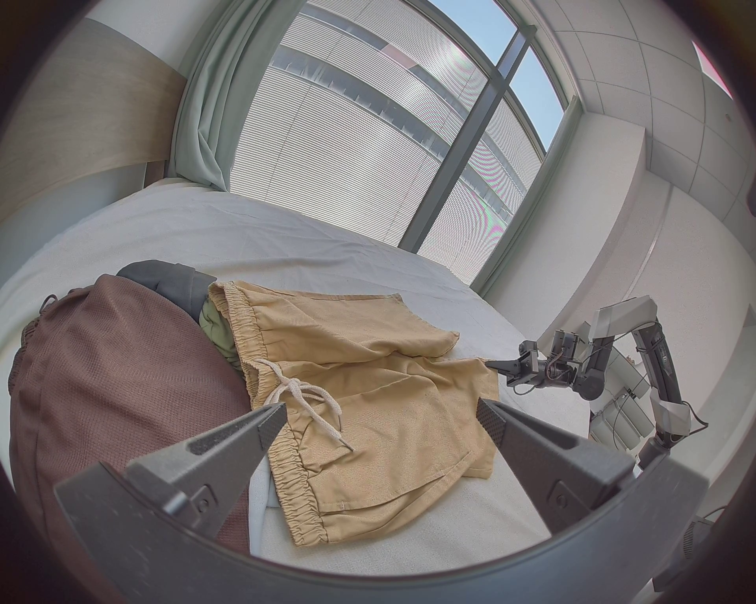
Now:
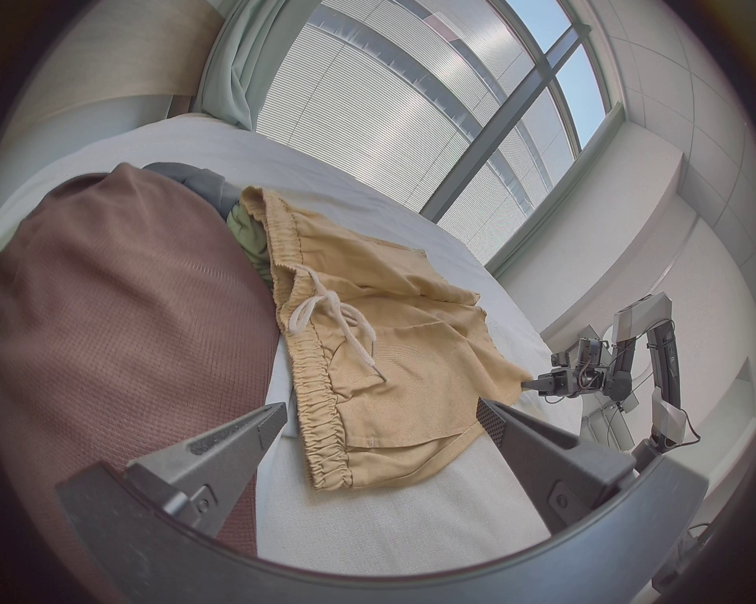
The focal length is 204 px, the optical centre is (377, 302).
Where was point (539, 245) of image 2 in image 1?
[521, 254]
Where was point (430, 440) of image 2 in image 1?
[400, 495]
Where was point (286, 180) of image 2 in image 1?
[257, 248]
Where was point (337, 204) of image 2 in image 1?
[308, 264]
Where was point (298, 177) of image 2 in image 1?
[270, 241]
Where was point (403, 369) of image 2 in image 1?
[373, 433]
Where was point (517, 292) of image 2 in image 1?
[509, 303]
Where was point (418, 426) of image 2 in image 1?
[386, 486]
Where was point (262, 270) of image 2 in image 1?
[235, 362]
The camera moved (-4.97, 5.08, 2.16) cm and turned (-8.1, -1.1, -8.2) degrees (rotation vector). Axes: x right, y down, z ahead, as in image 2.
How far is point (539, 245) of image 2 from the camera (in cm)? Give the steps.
Same point in image 1: (521, 254)
Lens distortion: too large to triangulate
Depth by eye ≈ 164.7 cm
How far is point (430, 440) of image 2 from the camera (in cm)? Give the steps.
Same point in image 1: (400, 495)
Lens distortion: too large to triangulate
Depth by eye ≈ 15.7 cm
